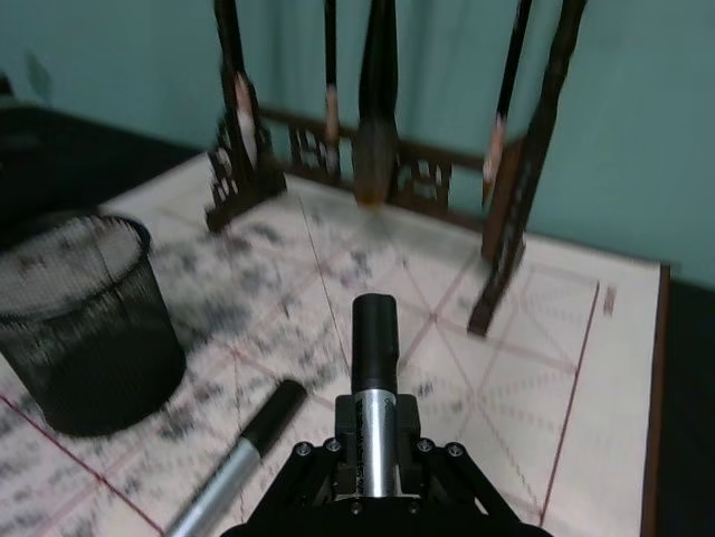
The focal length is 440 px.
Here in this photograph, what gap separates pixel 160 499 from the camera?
22.1cm

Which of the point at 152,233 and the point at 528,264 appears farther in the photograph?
the point at 152,233

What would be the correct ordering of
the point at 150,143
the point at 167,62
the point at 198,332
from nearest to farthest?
the point at 198,332, the point at 167,62, the point at 150,143

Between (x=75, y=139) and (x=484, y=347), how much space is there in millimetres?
608

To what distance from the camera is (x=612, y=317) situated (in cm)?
31.7

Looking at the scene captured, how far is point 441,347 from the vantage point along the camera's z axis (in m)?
0.30

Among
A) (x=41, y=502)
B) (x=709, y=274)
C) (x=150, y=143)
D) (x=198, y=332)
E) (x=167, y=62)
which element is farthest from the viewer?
(x=150, y=143)

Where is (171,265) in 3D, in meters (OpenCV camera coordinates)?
(-0.156, -0.002, 0.374)

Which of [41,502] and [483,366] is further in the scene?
[483,366]

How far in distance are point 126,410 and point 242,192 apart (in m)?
0.23

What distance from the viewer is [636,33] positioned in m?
0.30

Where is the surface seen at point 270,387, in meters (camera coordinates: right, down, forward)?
(-0.053, 0.074, 0.275)

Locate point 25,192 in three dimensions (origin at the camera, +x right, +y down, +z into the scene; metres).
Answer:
(-0.362, -0.083, 0.478)

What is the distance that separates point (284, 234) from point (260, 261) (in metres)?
0.04

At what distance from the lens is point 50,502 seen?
0.22 m

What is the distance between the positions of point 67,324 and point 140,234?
0.197 feet

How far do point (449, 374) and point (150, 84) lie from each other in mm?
532

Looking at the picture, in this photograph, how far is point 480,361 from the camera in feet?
0.95

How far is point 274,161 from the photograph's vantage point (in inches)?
15.42

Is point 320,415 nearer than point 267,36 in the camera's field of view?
Yes

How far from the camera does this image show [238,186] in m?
0.42

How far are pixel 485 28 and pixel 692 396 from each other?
0.976 feet

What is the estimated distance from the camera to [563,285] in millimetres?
346
